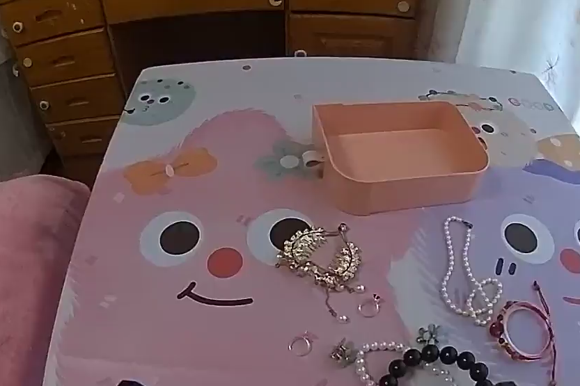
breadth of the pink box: 18.4 centimetres
